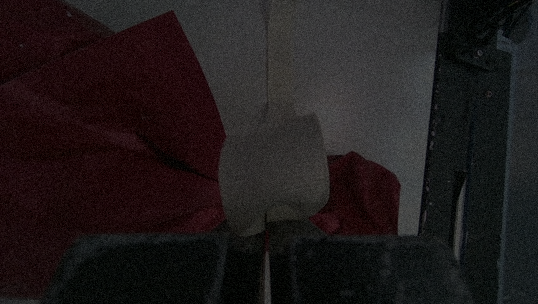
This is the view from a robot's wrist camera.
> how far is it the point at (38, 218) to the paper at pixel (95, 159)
4.1cm
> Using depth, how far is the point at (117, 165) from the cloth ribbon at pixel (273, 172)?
12.5cm
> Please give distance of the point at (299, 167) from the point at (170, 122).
13.2cm
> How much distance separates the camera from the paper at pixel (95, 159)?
16.5cm
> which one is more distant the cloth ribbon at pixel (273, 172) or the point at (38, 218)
the point at (38, 218)
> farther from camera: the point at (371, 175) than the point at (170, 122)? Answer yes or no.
yes
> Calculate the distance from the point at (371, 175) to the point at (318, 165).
20.0cm
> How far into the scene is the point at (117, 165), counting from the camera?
17.0cm
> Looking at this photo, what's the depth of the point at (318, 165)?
8.9cm
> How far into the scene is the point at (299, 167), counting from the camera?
8.9cm
